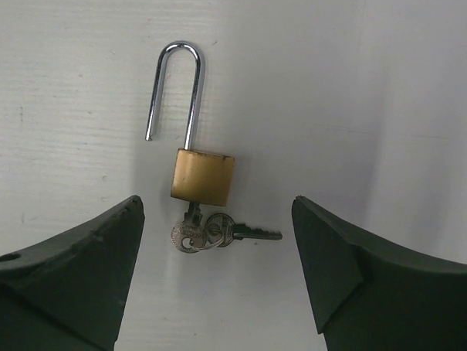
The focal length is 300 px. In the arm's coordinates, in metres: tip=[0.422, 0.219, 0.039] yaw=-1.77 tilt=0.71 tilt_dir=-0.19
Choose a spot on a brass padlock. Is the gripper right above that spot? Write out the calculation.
Brass padlock: pixel (203, 173)
Going straight down, the gripper lands at: (218, 199)
Offset right in the picture ≈ -0.008 m
Offset up in the picture ≈ 0.014 m
Picture right, in the arm's axes = (cos(yaw), sin(yaw)) = (cos(-1.77), sin(-1.77)) = (-0.198, -0.980)
Picture up, in the arm's axes = (-sin(yaw), cos(yaw)) = (0.980, -0.198)
Move = offset right · picture right + offset up · picture up = -0.008 · (-0.198, -0.980) + 0.014 · (0.980, -0.198) = (0.015, 0.005) m
Goal = tip + move = (0.422, 0.219) + (0.015, 0.005) = (0.437, 0.224) m
Distance to move = √(0.015² + 0.005²) = 0.016 m
Lined up (within 0.02 m)? 0.016 < 0.02, so yes
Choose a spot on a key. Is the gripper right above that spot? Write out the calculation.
Key: pixel (190, 229)
Going straight down, the gripper lands at: (218, 199)
Offset right in the picture ≈ -0.016 m
Offset up in the picture ≈ -0.018 m
Picture right, in the arm's axes = (cos(yaw), sin(yaw)) = (cos(-1.77), sin(-1.77)) = (-0.198, -0.980)
Picture up, in the arm's axes = (-sin(yaw), cos(yaw)) = (0.980, -0.198)
Move = offset right · picture right + offset up · picture up = -0.016 · (-0.198, -0.980) + (-0.018) · (0.980, -0.198) = (-0.014, 0.019) m
Goal = tip + move = (0.422, 0.219) + (-0.014, 0.019) = (0.408, 0.238) m
Distance to move = √((-0.014)² + 0.019²) = 0.024 m
Lined up (within 0.02 m)? 0.024 ≥ 0.02, so no
